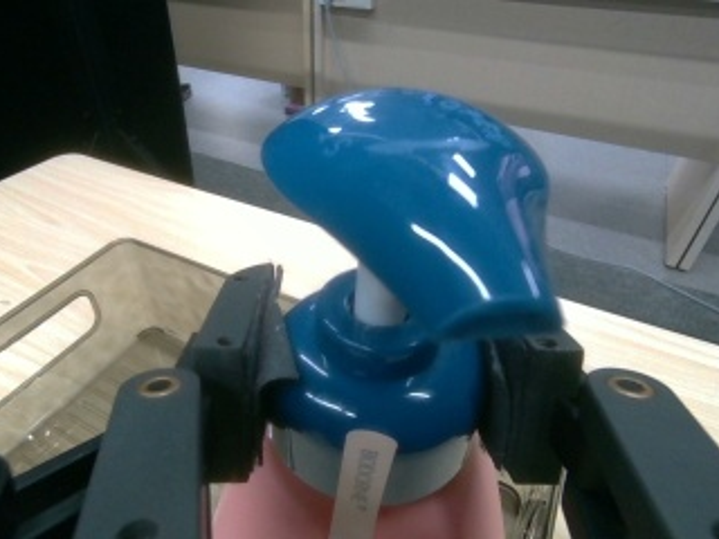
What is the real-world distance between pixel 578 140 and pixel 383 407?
2275 millimetres

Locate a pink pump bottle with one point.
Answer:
(360,499)

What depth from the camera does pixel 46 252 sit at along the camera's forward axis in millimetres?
391

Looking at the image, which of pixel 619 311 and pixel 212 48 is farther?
pixel 212 48

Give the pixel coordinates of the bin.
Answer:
(12, 360)

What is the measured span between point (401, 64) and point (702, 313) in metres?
1.033

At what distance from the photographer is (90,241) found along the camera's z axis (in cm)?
40.7

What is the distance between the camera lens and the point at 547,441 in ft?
0.255

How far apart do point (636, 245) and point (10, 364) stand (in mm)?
1624

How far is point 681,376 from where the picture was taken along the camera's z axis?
1.044 feet

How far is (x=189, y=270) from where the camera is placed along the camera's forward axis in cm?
27.3

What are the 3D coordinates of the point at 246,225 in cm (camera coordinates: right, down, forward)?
(-10.3, -4.0, 43.3)

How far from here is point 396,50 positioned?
1.388 metres

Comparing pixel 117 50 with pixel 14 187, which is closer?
pixel 14 187

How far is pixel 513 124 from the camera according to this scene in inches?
54.13

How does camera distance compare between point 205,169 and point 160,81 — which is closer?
point 160,81

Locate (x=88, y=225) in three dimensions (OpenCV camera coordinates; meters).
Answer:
(-0.247, -0.040, 0.425)

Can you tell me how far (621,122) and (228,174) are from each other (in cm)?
125.7

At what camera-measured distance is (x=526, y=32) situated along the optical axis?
1.243 metres
